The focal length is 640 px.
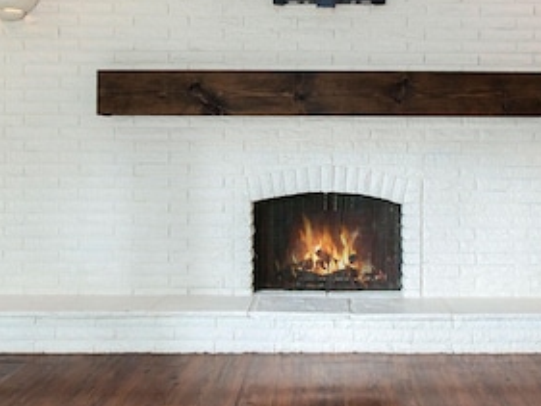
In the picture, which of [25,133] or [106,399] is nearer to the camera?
[106,399]

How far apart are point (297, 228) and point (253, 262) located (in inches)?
12.1

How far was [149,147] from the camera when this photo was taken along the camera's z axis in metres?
3.62

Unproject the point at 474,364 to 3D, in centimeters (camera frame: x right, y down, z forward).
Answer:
(100, 78, 317)

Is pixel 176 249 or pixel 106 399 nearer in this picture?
pixel 106 399

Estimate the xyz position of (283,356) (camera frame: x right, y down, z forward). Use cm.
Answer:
(8, 76, 335)

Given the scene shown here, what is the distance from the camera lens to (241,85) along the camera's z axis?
342cm

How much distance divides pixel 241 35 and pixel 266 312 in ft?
4.85

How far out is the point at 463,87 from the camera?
3.30 metres

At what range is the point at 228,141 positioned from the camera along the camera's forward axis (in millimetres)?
3577

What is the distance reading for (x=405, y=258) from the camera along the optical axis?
3.56 meters

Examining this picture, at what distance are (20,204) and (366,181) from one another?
1.90 metres

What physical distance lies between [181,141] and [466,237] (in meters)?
1.65

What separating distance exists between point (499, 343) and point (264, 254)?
1.34 metres

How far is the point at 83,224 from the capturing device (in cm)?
369

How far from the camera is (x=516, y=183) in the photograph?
3.43m

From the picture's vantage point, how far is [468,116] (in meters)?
3.35

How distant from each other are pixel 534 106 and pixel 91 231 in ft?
8.18

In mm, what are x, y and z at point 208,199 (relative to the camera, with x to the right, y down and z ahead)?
(-328, -33, 3617)

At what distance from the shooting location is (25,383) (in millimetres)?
3150
